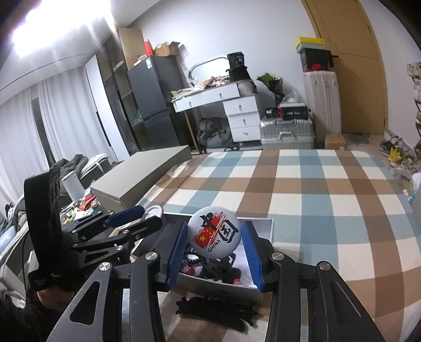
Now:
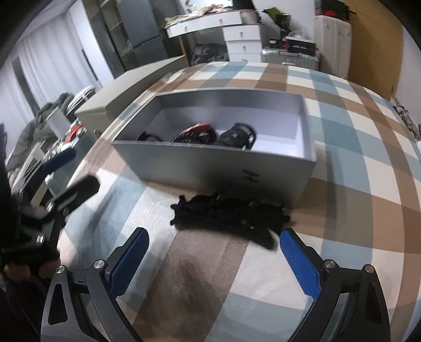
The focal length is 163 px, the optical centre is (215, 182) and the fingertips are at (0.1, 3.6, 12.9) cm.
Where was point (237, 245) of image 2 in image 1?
[220, 330]
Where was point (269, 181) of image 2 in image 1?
[239, 295]
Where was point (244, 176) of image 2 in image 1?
[223, 292]
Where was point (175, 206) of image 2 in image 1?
[179, 302]
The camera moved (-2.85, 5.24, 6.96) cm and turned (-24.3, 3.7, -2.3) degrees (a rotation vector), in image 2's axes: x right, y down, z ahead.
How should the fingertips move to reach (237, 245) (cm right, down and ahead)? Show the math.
Same point in image 1: (220, 330)
Lens distortion: large, but it mostly cancels out here
Without the rotation = (220, 330) rotated by (24.3, -3.7, 2.3) degrees = (206, 235)
Disparity in x = 206 - 237 = -31 px
Pixels from centre = 206 - 215 = -9 px
Depth = (focal length * move right - pixels from centre * move ahead) / disparity = (163 * (-2.85) - (-9) * 6.96) / (-31) = (-464.55 - (-62.64)) / (-31) = -401.91 / (-31) = 13.0 cm
Right of the camera ≈ 1.9 cm
Down from the camera ≈ 5.3 cm
Offset = (right, down, depth) - fingertips = (1.9, 5.3, 13.0) - (0.1, 3.6, 12.9) = (1.8, 1.7, 0.1) cm
Would closing now pinch that exact spot? maybe
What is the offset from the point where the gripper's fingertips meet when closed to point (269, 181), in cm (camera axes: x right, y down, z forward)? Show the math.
Same point in image 1: (239, 295)
Lens distortion: large, but it mostly cancels out here
Without the rotation = (239, 295) rotated by (24.3, -3.7, 2.3) degrees = (223, 212)
Disparity in x = 223 - 269 = -46 px
Pixels from centre = 223 - 215 = 8 px
Depth = (focal length * move right - pixels from centre * move ahead) / disparity = (163 * (-2.85) - 8 * 6.96) / (-46) = (-464.55 - 55.68) / (-46) = -520.23 / (-46) = 11.3 cm
Right of the camera ≈ 3.9 cm
Down from the camera ≈ -0.1 cm
Offset = (right, down, depth) - fingertips = (3.9, -0.1, 11.3) - (0.1, 3.6, 12.9) = (3.8, -3.7, -1.6) cm
Would closing now pinch that exact spot? no
